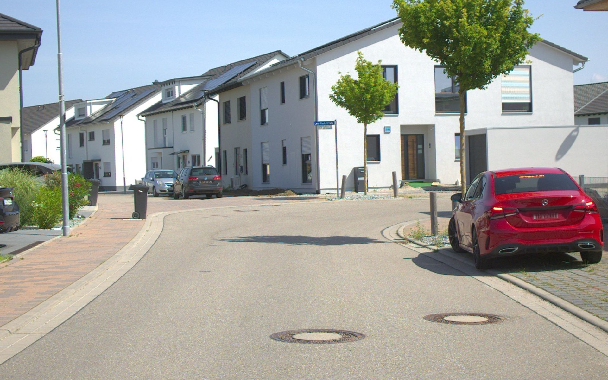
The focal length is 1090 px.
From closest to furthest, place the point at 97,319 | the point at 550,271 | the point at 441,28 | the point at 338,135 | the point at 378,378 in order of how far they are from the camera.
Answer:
the point at 378,378 < the point at 97,319 < the point at 550,271 < the point at 441,28 < the point at 338,135

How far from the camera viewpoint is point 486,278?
1502 centimetres

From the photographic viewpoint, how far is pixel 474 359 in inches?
346

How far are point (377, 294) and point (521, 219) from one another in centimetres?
287

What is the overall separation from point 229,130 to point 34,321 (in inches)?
2182

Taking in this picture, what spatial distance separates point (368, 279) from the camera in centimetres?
1471

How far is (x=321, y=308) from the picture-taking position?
11746mm

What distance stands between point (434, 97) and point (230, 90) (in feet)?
58.6

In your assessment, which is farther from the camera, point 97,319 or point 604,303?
point 604,303

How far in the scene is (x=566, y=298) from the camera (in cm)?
1229

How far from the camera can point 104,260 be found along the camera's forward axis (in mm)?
17005

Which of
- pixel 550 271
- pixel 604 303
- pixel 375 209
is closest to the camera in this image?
pixel 604 303

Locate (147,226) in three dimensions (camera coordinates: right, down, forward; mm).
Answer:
(-3701, 952, 25926)

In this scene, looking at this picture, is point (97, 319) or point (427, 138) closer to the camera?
point (97, 319)

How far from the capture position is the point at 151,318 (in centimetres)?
1095

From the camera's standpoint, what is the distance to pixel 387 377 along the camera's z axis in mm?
7967

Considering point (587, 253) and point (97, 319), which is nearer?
point (97, 319)

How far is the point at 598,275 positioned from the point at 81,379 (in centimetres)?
839

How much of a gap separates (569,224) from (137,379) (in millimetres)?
8438

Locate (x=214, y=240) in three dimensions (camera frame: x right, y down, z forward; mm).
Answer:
(-1768, 1087, 21970)

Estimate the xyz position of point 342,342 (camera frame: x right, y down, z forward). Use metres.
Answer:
(0.35, 1.37, 9.56)

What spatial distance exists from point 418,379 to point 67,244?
13.5m

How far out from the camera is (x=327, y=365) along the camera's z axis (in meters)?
8.46
